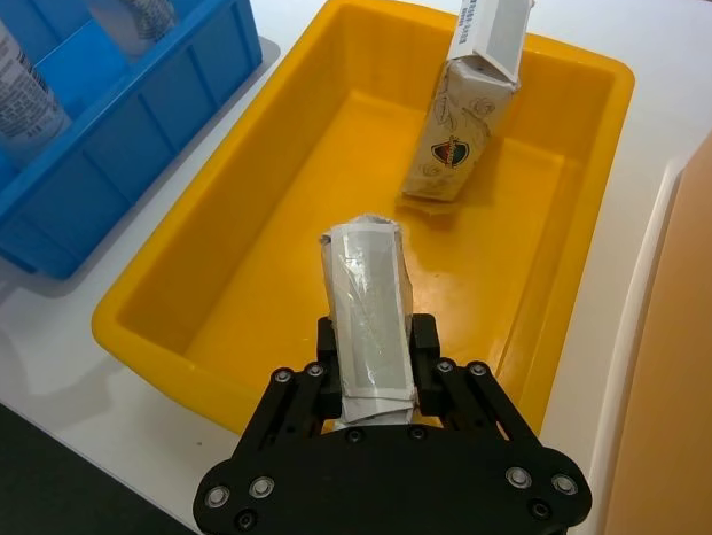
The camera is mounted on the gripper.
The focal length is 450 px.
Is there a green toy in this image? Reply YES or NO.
NO

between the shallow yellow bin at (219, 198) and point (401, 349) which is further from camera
shallow yellow bin at (219, 198)

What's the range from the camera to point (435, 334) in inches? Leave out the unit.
6.3

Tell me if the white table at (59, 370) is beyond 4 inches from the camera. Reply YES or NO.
YES

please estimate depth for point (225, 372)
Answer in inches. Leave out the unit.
9.7

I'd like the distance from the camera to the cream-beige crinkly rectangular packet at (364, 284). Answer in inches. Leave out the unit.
5.6

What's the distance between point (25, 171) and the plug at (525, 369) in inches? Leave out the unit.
not found

